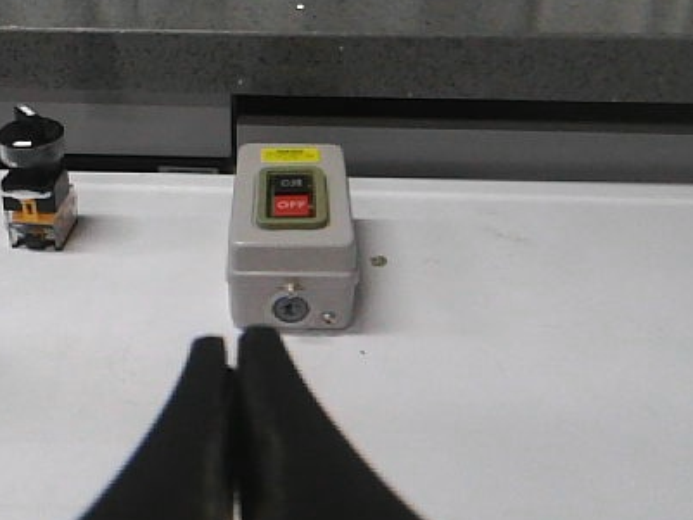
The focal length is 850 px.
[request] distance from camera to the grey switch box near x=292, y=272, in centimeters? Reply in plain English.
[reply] From the lens, the grey switch box near x=292, y=272 is about 38.2 cm away.
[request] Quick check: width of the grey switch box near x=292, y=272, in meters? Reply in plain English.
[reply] Width-wise, the grey switch box near x=292, y=272 comes in at 0.057 m.
